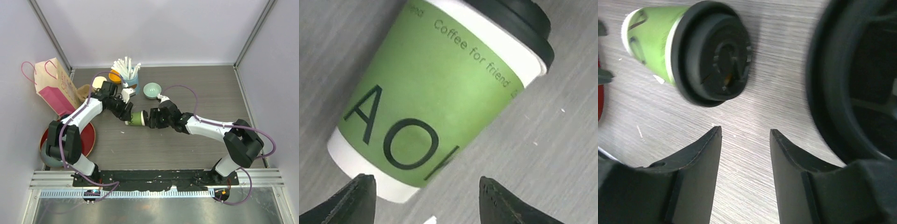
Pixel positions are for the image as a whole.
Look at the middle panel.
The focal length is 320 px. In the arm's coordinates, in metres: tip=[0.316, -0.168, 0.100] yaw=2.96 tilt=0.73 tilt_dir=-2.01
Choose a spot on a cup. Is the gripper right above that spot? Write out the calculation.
Cup: at (437, 84)
Spot straight below the gripper: (418, 171)
Gap right in the image ~ 0.008 m
Gap up in the image ~ 0.045 m
Image right, in the arm's axes = (cos(yaw), sin(yaw)) = (cos(2.96), sin(2.96)) = (-0.984, 0.181)
Image up, in the arm's axes = (-sin(yaw), cos(yaw)) = (-0.181, -0.984)
Move = gap right * image right + gap up * image up = 0.008 * (-0.984, 0.181) + 0.045 * (-0.181, -0.984) = (-0.016, -0.043) m
Goal = tip + move = (0.316, -0.168) + (-0.016, -0.043) = (0.300, -0.211) m
Length of the move = sqrt((-0.016)**2 + (-0.043)**2) = 0.046 m
Lined up (within 0.02 m)? 0.046 >= 0.02, so no
